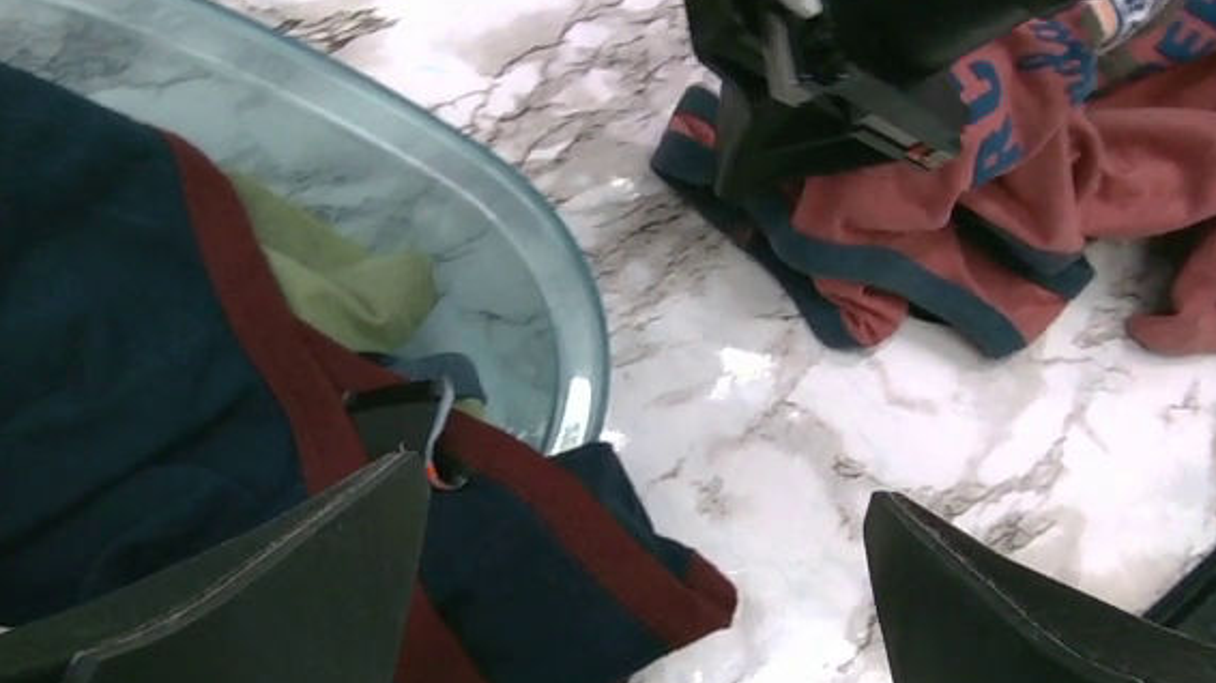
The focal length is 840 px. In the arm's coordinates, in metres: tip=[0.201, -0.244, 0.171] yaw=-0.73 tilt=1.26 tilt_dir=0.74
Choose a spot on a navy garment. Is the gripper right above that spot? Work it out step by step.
Navy garment: at (164, 411)
Where the gripper would land: (563, 579)
Offset right in the picture ≈ -0.105 m
Offset up in the picture ≈ 0.043 m
Picture right, in the arm's axes = (cos(yaw), sin(yaw)) = (cos(-0.73), sin(-0.73)) = (0.745, -0.667)
Picture up, in the arm's axes = (-sin(yaw), cos(yaw)) = (0.667, 0.745)
Move = offset right * picture right + offset up * picture up = -0.105 * (0.745, -0.667) + 0.043 * (0.667, 0.745) = (-0.050, 0.102) m
New position = tip + move = (0.201, -0.244) + (-0.050, 0.102) = (0.151, -0.142) m
Distance to move = sqrt((-0.050)^2 + 0.102^2) = 0.114 m
Lined up (within 0.02 m)? 0.114 >= 0.02, so no
